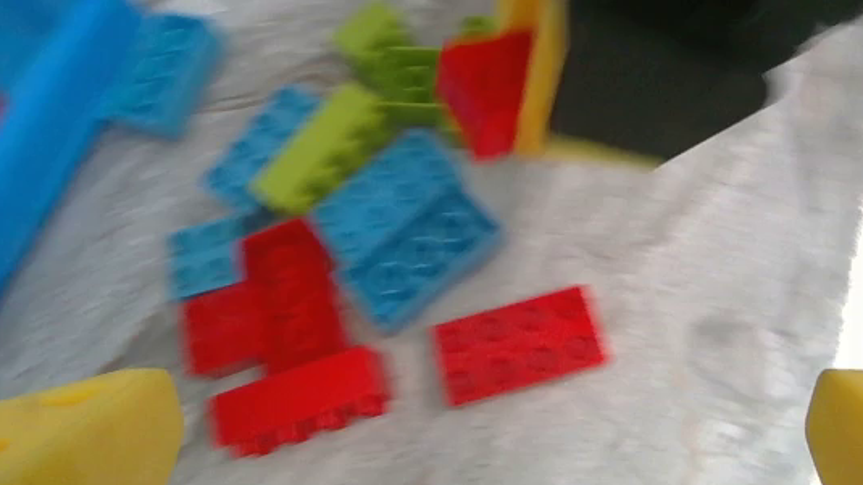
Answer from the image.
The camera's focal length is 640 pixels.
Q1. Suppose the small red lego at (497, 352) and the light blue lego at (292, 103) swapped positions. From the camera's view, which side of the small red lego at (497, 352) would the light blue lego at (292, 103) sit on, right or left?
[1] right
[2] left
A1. 1

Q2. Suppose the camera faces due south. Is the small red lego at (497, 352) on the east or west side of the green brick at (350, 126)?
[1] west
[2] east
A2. 1

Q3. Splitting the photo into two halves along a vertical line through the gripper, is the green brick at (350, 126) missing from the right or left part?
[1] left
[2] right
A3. 2

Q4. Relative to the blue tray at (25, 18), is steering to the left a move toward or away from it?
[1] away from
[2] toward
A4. 2

